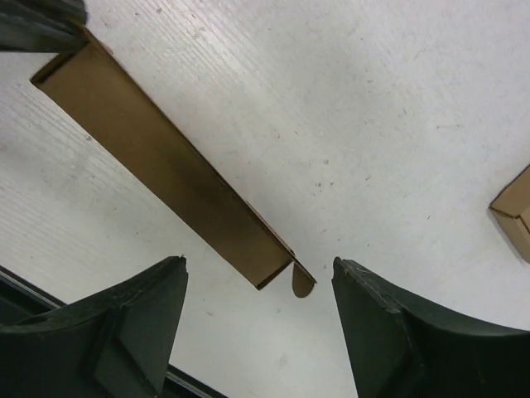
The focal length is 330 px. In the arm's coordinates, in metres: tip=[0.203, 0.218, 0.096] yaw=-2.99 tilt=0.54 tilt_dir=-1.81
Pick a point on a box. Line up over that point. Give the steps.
Box: pixel (510, 206)
Where the gripper would land: (230, 178)
Offset right in the image ≈ 0.231 m
Offset up in the image ≈ -0.033 m
Image right, in the arm's axes = (cos(yaw), sin(yaw)) = (cos(-2.99), sin(-2.99)) = (-0.989, -0.151)
Image up, in the arm's axes = (-sin(yaw), cos(yaw)) = (0.151, -0.989)
Move = offset right × image right + offset up × image up = 0.231 × (-0.989, -0.151) + (-0.033) × (0.151, -0.989) = (-0.233, -0.002) m
Goal = tip + move = (0.203, 0.218) + (-0.233, -0.002) = (-0.030, 0.216) m
Length of the move = √((-0.233)² + (-0.002)²) = 0.233 m
Lined up to begin with (within 0.02 m)? 0.233 ≥ 0.02, so no
